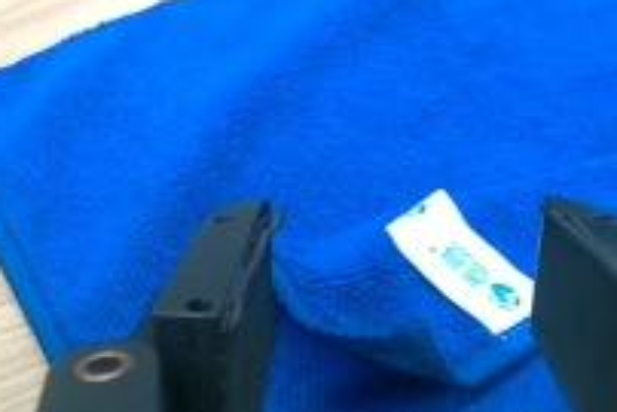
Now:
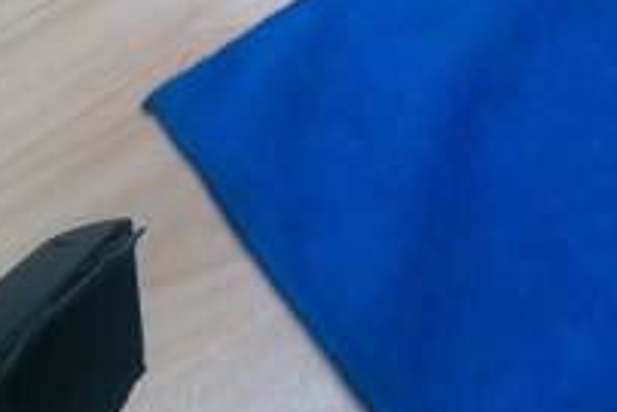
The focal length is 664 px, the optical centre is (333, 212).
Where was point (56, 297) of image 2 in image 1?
on the gripper
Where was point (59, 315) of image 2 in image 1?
on the gripper
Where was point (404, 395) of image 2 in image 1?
out of view
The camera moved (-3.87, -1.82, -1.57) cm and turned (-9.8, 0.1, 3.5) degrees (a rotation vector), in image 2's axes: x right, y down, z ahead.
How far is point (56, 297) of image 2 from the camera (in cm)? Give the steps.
Same point in image 1: it moves with the camera, so can't triangulate
Depth ≈ 7.5 cm
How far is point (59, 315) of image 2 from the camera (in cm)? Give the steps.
Same point in image 1: it moves with the camera, so can't triangulate
Depth ≈ 7.3 cm
